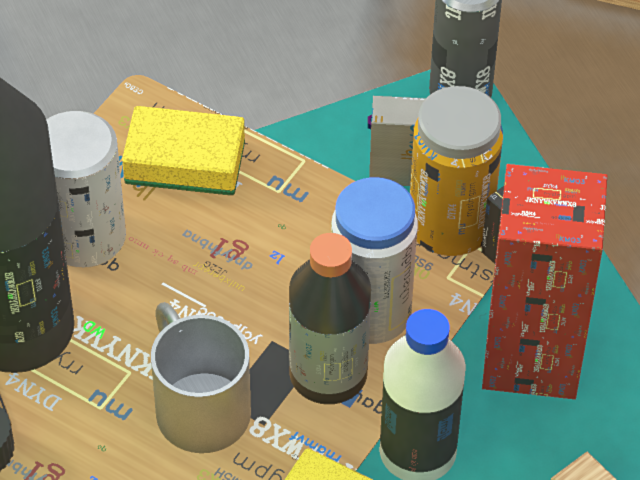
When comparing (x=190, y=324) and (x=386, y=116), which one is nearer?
(x=190, y=324)

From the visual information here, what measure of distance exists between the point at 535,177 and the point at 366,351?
194 millimetres

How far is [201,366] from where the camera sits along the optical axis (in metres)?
1.75

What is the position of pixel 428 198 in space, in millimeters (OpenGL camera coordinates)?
(84, 32, -1777)

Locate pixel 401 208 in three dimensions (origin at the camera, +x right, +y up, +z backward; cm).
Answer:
(6.0, 2.3, -168.6)

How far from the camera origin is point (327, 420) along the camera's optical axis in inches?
68.45

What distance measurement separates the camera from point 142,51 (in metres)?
3.15

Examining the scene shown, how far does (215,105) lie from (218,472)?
1.43 metres

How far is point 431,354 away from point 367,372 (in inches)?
6.72

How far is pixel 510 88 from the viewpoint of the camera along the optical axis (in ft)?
10.23

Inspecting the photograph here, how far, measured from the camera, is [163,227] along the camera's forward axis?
1847 mm

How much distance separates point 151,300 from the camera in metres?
1.80

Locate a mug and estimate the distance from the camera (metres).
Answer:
[200, 369], 1.753 metres

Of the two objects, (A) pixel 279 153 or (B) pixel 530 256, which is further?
(A) pixel 279 153

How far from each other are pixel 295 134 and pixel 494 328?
0.30 meters

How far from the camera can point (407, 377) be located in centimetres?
161.4

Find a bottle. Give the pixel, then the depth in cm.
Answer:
(329, 323), 166.1 cm

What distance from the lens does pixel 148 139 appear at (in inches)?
73.22
